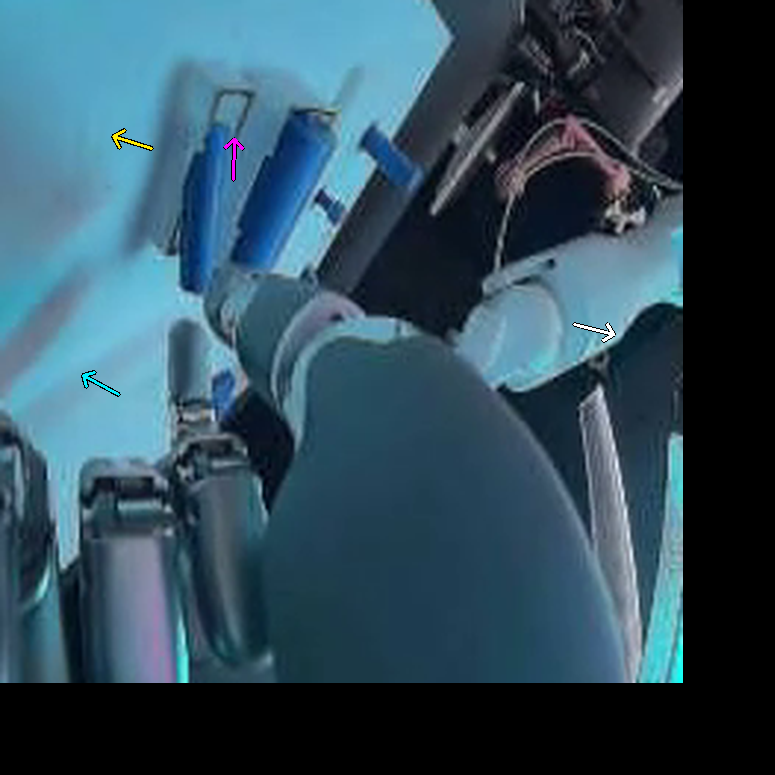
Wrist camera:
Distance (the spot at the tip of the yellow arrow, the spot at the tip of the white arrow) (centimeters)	49.7
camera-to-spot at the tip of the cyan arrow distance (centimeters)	14.7
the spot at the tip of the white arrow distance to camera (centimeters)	41.3
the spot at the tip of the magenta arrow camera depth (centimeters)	13.0
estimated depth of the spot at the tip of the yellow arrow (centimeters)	9.7
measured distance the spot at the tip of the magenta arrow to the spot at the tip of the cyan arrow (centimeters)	10.1
